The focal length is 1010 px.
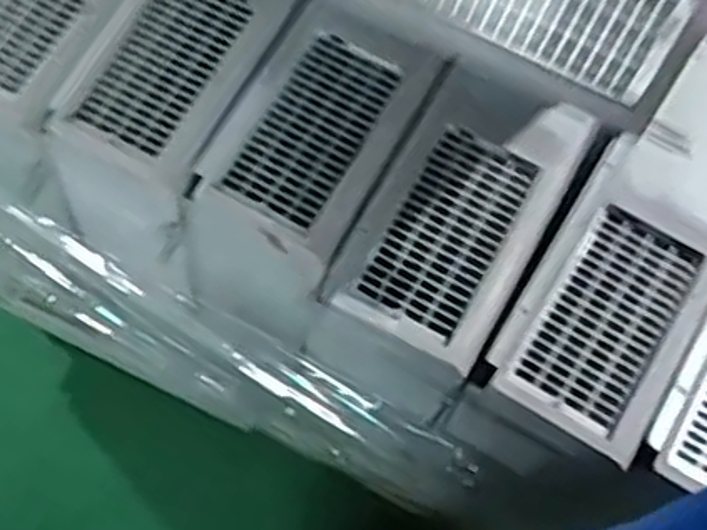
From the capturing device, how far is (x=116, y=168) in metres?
0.717

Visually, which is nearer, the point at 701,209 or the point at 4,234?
the point at 701,209

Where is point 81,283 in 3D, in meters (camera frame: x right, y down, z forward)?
(-0.226, 0.015, 0.829)

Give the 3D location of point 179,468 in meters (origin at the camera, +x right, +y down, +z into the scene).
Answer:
(-0.289, 0.340, 1.660)

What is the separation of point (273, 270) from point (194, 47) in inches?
6.95

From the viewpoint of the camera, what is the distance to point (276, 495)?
5.483ft

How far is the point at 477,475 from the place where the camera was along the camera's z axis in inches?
31.91

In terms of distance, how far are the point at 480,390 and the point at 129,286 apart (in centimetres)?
28.9

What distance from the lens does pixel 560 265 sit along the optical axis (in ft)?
2.375

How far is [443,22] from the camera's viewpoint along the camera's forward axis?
1.772ft

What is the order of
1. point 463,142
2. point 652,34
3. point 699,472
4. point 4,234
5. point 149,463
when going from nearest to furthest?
point 652,34 < point 699,472 < point 463,142 < point 4,234 < point 149,463

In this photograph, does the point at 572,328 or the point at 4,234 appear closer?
the point at 572,328

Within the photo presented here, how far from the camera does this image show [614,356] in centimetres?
70.5

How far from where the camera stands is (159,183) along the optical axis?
71.9 cm

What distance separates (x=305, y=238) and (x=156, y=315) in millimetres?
177

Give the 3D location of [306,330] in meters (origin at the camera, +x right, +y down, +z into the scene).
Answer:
(-0.037, 0.051, 0.797)

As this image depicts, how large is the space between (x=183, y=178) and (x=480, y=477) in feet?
1.094

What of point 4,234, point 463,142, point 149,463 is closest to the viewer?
point 463,142

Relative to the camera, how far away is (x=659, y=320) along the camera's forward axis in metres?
0.720

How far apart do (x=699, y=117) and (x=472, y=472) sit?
1.028 feet

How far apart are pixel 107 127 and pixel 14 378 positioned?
3.053 feet

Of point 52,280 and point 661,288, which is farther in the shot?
point 52,280

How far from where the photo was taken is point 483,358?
68.8cm
